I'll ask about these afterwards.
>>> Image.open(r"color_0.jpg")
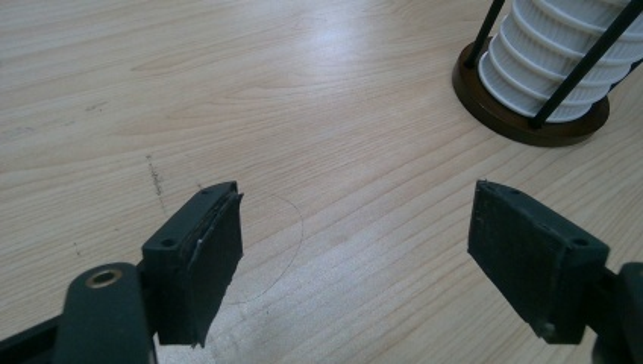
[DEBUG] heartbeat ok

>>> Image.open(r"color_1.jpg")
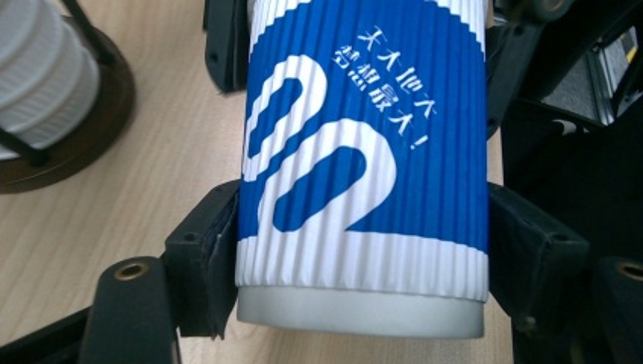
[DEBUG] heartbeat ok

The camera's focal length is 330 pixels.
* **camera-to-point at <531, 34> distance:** 99 millimetres.
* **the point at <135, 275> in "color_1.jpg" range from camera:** 62 millimetres.
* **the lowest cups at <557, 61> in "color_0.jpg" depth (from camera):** 181 millimetres.
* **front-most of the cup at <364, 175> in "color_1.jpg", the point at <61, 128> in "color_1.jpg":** The cup at <364, 175> in "color_1.jpg".
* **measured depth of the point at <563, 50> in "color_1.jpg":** 385 millimetres.
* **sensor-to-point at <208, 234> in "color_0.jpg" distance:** 75 millimetres.
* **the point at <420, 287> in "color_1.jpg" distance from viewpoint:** 55 millimetres.
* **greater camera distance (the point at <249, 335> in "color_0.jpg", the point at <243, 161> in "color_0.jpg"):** The point at <243, 161> in "color_0.jpg".
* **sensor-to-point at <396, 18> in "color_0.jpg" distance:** 285 millimetres.
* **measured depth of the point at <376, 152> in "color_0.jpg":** 202 millimetres.
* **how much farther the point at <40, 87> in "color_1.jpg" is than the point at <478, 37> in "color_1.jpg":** 69 millimetres.
